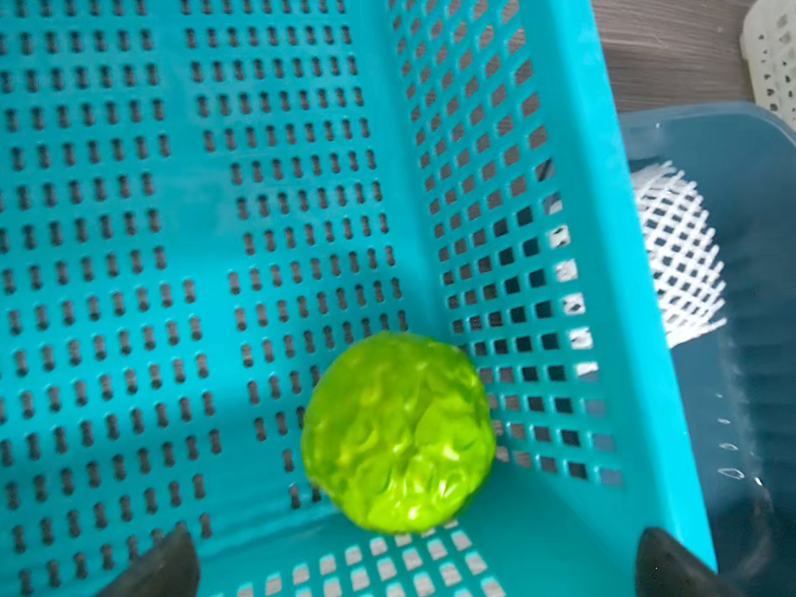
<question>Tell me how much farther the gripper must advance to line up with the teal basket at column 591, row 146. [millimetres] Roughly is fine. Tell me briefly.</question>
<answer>About 72 millimetres, forward only.</answer>
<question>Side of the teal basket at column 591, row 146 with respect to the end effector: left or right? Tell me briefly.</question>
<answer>Hmm, right.</answer>
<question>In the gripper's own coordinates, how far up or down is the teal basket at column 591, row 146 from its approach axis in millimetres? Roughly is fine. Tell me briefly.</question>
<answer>67 millimetres up.</answer>
